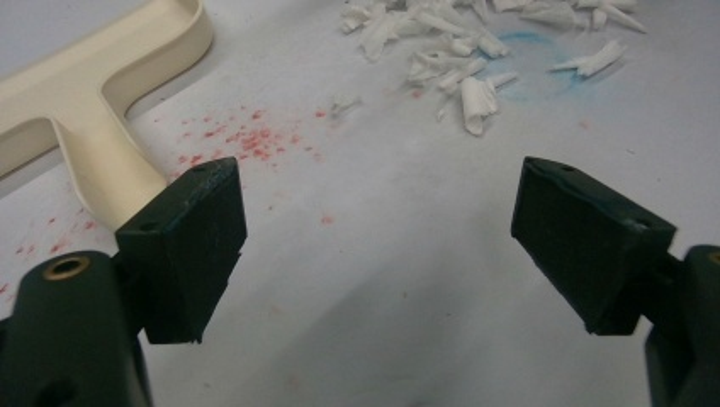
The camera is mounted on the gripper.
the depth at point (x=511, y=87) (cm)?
About 16.6 cm.
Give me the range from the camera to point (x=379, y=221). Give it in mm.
About 139 mm.
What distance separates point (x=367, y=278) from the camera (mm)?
About 127 mm.
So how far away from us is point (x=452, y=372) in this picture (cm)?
About 10.8 cm.
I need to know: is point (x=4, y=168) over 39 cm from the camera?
No.
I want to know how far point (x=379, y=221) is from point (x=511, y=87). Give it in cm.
About 8.9 cm.
